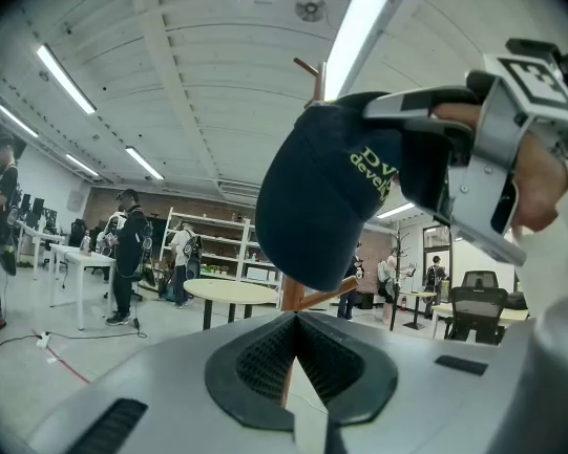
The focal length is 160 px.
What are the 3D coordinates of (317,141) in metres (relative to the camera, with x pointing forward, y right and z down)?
(0.141, 0.032, -0.083)

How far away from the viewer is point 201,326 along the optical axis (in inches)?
74.65

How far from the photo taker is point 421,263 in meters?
3.63

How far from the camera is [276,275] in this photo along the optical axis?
3614 millimetres

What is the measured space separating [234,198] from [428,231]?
564.1 centimetres

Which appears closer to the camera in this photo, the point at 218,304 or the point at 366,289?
the point at 218,304

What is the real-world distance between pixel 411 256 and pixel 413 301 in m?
1.35

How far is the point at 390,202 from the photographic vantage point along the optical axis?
11.062ft

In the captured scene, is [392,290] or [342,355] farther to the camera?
[392,290]

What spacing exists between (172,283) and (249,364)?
3.62 metres

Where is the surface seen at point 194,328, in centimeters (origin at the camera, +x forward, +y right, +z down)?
(178.4, -125.5, 139.2)

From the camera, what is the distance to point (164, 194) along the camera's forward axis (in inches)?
158.18

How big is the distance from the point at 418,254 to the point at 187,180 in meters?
6.85

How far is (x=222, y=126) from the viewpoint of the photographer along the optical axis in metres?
2.10

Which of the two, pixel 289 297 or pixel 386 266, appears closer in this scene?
pixel 289 297

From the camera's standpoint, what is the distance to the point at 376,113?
0.13 m

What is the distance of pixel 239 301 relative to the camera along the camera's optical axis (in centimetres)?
109.8

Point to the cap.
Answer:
(321, 200)
